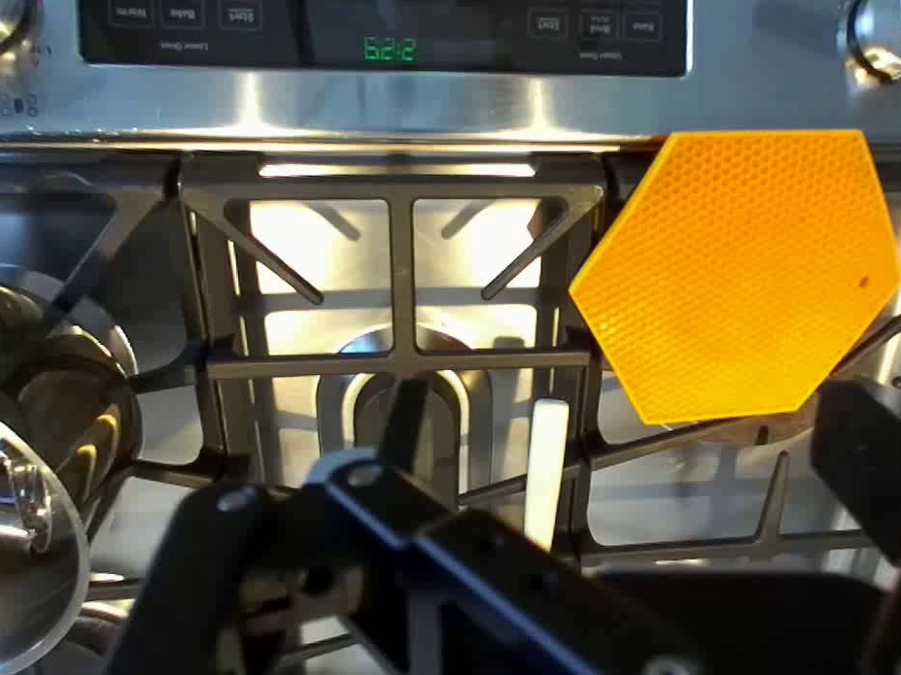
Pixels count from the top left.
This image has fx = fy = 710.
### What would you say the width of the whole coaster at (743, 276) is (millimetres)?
~183 mm

